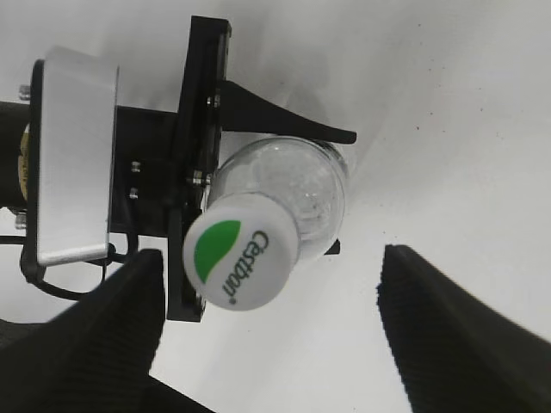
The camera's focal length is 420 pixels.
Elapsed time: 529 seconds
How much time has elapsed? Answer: 529 seconds have elapsed.
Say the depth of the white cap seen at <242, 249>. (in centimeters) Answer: 11.6 centimeters.
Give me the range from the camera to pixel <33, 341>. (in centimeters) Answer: 7.6 centimeters.
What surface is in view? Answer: A plain, light grey surface
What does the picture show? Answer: A clear bottle with a white cap marked with a green leaf shape stands by a black gripper, seen from above.
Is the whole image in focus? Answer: No, the dark shapes near the bottom are blurry while the middle of the image is fairly sharp.
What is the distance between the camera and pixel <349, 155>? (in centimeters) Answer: 27.7 centimeters.
